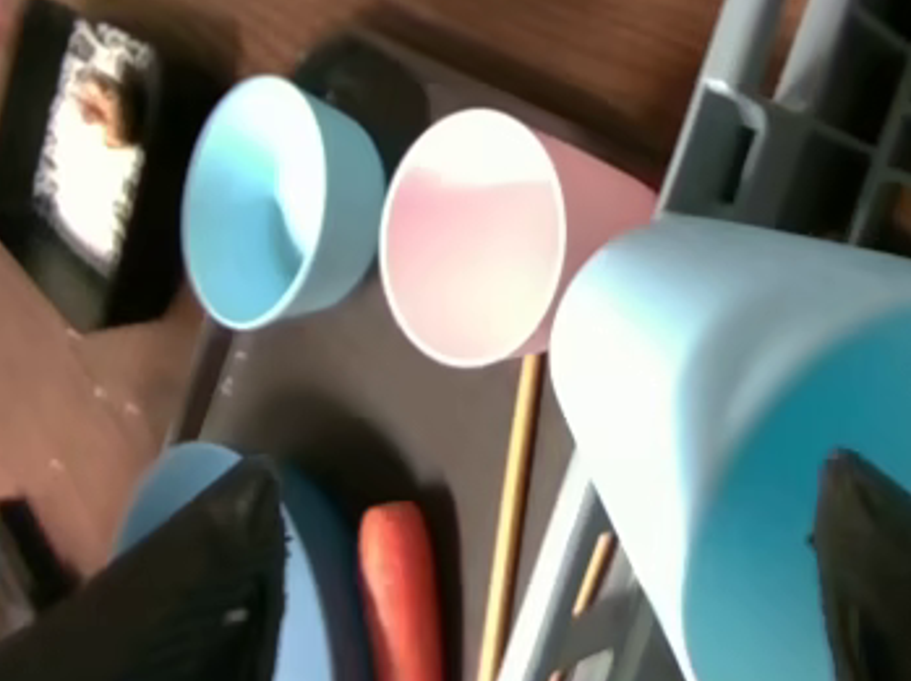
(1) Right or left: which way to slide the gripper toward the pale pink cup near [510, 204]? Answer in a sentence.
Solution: To center on the pale pink cup near [510, 204], the arm must translate left.
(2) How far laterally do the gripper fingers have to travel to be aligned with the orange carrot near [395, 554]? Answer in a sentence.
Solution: Lining my fingers up with the orange carrot near [395, 554] takes a sideways move of 6.8 cm to the left.
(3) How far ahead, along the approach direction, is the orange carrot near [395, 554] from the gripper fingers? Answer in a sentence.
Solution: Ignoring sideways offset, the orange carrot near [395, 554] is ahead of the fingertips along the gripper's pointing direction by 18.4 cm.
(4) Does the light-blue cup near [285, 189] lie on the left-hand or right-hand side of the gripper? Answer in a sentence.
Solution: Compared with the jaws, the light-blue cup near [285, 189] is off to the left.
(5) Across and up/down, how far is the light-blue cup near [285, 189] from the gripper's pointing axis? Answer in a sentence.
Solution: The in-plane displacement from the gripper axis to the light-blue cup near [285, 189] amounts to 14.7 cm to the left and 10.3 cm down.
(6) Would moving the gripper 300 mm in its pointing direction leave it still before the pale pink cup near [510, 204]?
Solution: No
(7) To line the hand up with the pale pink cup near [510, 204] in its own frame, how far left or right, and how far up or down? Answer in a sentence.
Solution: Aligning the claw with the pale pink cup near [510, 204] in the tool frame takes 1.8 cm to the left and 4.7 cm down.
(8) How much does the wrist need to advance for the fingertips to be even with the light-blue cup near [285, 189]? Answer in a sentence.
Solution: The approach-axis offset between the TCP and the light-blue cup near [285, 189] is 34.2 cm.
